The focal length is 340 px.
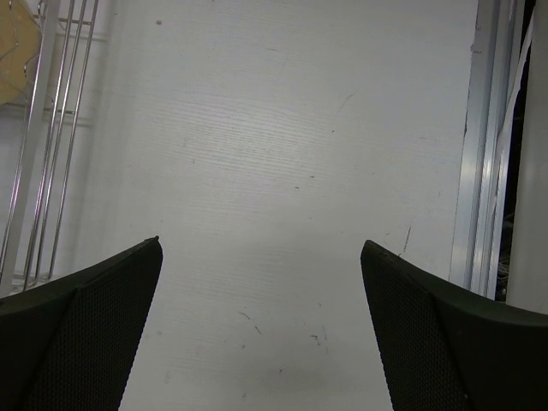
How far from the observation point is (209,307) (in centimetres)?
39.2

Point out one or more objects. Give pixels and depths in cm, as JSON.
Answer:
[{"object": "metal rail", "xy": [479, 145], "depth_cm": 40.4}]

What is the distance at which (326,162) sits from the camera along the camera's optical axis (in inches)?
15.67

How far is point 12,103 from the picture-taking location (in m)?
0.404

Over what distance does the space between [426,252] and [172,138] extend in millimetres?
331

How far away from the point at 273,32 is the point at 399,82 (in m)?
0.165

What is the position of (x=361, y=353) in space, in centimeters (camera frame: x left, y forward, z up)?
(-10.2, 38.7, -16.6)

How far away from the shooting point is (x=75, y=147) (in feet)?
1.324

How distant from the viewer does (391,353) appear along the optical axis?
11.1 centimetres

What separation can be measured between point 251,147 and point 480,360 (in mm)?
359

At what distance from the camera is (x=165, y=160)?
0.401 metres

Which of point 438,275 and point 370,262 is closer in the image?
point 370,262

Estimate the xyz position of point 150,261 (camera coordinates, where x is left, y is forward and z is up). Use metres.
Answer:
(0.050, 0.136, -0.021)

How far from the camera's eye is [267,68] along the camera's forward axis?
0.405m

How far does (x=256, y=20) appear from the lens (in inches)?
16.06

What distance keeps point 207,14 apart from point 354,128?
0.227 m

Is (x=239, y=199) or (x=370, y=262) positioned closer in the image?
(x=370, y=262)

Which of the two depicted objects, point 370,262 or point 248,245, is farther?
point 248,245
